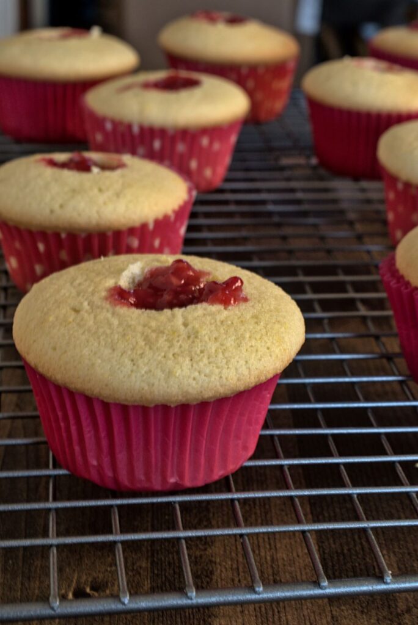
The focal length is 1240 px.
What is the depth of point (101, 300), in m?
0.330
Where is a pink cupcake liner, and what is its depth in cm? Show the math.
Pixel: (150, 436)
Opposite edges: (44, 431), (256, 440)
Span in the image = √((256 - 44)² + (440 - 431)²) = 212 px
True span ≈ 5.6 cm
Distance = focal length × true span / span in the image = 1240 × 5.6 / 212 = 32.8 cm
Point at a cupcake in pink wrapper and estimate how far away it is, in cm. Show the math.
Pixel: (156, 367)
Opposite edges: (30, 378), (296, 353)
Span in the image = √((296 - 30)² + (378 - 353)²) = 267 px
True span ≈ 7.0 cm
Distance = focal length × true span / span in the image = 1240 × 7.0 / 267 = 32.5 cm
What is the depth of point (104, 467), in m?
0.327
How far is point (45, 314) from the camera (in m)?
0.328
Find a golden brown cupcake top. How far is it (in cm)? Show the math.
Pixel: (156, 337)
Opposite edges: (13, 329), (304, 339)
Span in the image = √((304 - 13)² + (339 - 329)²) = 291 px
True span ≈ 7.5 cm
Distance = focal length × true span / span in the image = 1240 × 7.5 / 291 = 32.0 cm
